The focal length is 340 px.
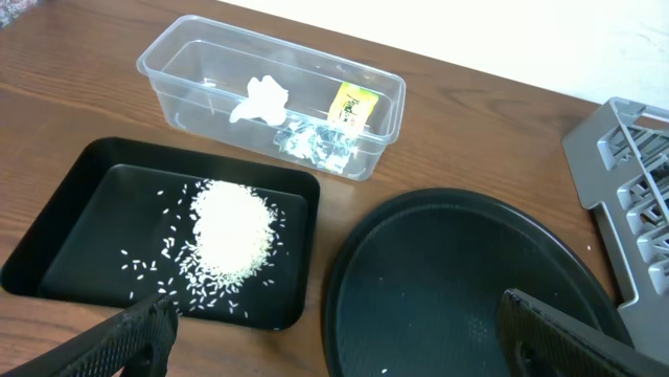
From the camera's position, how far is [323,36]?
65.4cm

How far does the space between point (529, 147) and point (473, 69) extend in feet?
0.668

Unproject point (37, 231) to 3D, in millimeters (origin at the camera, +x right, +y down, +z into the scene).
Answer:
(-294, 42, 329)

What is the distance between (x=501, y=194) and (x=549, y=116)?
0.250 m

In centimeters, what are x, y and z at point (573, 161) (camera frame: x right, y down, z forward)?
(39.7, -4.6, 56.5)

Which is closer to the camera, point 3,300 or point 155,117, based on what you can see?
point 3,300

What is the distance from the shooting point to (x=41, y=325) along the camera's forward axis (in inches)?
12.36

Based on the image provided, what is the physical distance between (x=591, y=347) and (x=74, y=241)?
1.447 ft

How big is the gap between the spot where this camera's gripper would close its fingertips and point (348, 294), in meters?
0.296

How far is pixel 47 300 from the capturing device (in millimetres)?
321

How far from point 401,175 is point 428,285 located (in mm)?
164

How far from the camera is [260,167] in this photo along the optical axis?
41.7 cm

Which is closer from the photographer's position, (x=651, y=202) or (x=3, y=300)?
(x=3, y=300)

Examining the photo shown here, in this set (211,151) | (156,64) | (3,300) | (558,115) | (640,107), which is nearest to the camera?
(3,300)

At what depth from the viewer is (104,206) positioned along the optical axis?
384 mm

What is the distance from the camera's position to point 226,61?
501mm

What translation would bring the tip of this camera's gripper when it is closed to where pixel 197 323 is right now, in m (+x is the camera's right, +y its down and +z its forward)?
(-0.139, 0.101, 0.243)

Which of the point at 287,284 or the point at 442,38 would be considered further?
the point at 442,38

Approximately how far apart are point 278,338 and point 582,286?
391mm

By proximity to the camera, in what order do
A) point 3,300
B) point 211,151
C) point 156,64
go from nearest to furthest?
point 3,300 < point 156,64 < point 211,151

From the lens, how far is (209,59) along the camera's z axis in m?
0.500

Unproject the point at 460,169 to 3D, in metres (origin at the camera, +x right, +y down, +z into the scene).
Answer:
(0.191, -0.031, 0.524)

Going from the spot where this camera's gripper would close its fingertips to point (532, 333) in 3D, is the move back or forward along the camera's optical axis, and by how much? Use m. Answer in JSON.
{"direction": "back", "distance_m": 0.017}

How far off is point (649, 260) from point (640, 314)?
0.219 ft

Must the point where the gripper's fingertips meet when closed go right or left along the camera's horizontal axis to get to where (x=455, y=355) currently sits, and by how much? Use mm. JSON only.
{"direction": "right", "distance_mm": 128}

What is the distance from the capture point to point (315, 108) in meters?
0.527

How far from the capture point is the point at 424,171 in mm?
508
